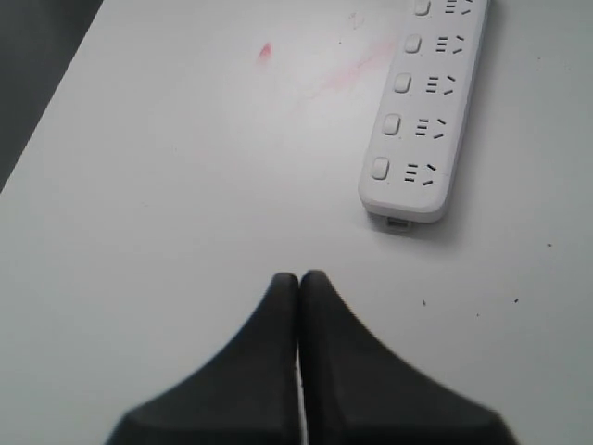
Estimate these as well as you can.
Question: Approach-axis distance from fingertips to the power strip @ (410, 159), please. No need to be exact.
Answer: 0.26 m

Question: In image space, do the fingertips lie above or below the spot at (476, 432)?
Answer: above

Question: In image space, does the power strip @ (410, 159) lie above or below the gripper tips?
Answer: above

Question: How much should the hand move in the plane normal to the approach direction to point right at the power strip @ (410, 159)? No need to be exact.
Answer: 0.09 m right, 0.03 m down

